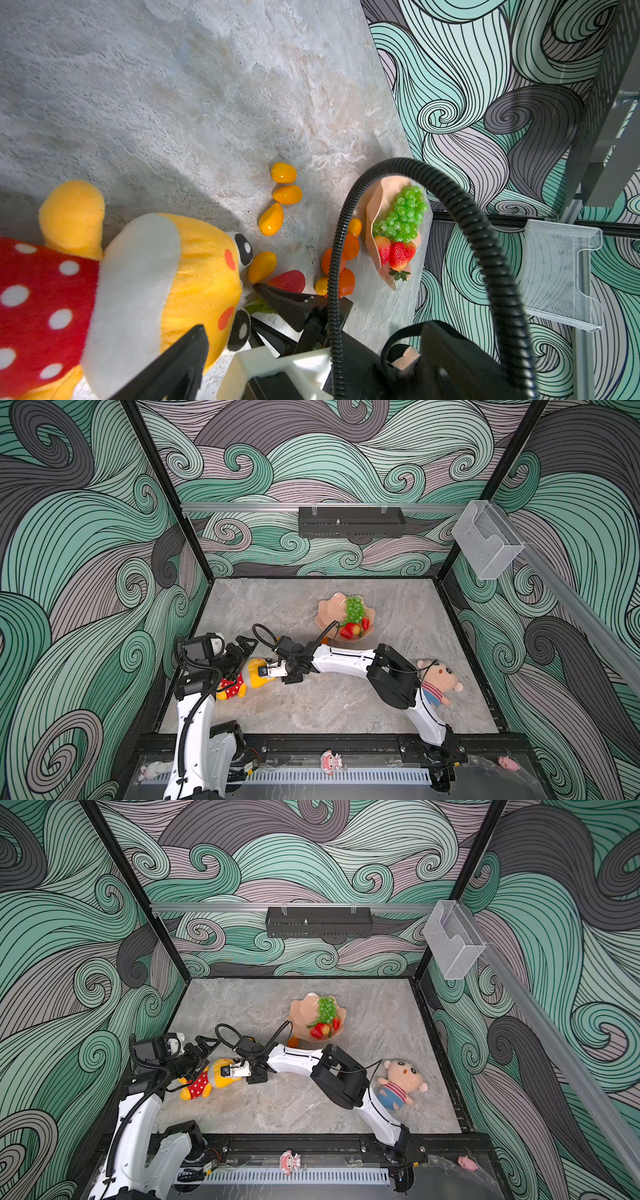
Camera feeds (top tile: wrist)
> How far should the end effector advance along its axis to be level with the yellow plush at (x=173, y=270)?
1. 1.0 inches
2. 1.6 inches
2.
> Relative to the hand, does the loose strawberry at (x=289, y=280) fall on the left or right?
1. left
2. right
1.
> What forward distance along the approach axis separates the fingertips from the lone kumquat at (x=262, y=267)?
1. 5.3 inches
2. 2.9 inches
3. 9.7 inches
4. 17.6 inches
1.
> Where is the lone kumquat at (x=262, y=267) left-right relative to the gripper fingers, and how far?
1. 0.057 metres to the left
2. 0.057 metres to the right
1.
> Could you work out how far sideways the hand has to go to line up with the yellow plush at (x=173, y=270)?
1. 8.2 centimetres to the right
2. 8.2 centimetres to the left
2.
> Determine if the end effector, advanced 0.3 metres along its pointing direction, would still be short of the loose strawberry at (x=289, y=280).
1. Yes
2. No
2.
